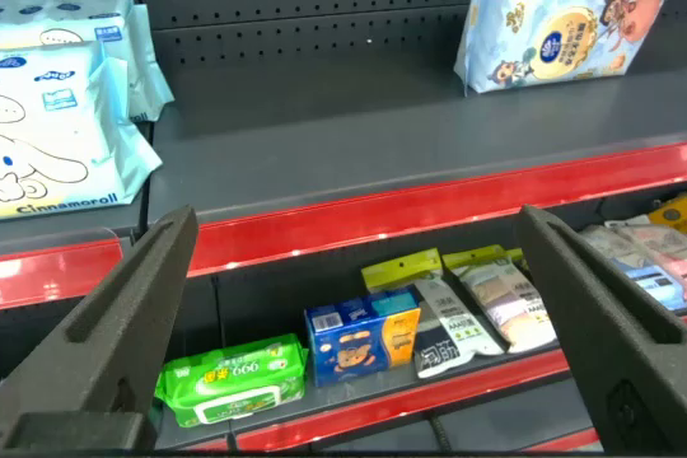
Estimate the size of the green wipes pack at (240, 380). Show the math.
Real size ~ 19.1 cm
Endpoints: (161, 398), (303, 367)
Apparent size = sqrt((303 - 161)**2 + (398 - 367)**2) = 145 px
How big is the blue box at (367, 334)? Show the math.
Real size ~ 15.7 cm
Endpoints: (312, 348), (417, 323)
Apparent size = sqrt((417 - 312)**2 + (348 - 323)**2) = 108 px
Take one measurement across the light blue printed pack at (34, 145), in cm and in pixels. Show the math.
Real size ~ 12.2 cm
Endpoints: (22, 49), (43, 213)
Apparent size = sqrt((43 - 22)**2 + (213 - 49)**2) = 165 px
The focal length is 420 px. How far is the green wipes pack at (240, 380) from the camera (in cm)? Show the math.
Distance from the camera = focal length * real size / apparent size = 420 * 19.1 / 145 = 55.3 cm
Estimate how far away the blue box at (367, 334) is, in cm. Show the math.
Distance from the camera = focal length * real size / apparent size = 420 * 15.7 / 108 = 61.1 cm
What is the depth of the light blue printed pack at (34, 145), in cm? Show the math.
Distance from the camera = focal length * real size / apparent size = 420 * 12.2 / 165 = 31.1 cm
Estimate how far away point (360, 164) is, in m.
0.374
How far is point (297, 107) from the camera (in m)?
0.465
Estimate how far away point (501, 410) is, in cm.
101.7
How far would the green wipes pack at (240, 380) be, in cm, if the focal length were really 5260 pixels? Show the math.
Distance from the camera = focal length * real size / apparent size = 5260 * 19.1 / 145 = 692.9 cm
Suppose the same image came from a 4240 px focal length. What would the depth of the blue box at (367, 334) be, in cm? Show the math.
Distance from the camera = focal length * real size / apparent size = 4240 * 15.7 / 108 = 616.4 cm
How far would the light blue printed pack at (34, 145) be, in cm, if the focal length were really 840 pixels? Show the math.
Distance from the camera = focal length * real size / apparent size = 840 * 12.2 / 165 = 62.1 cm
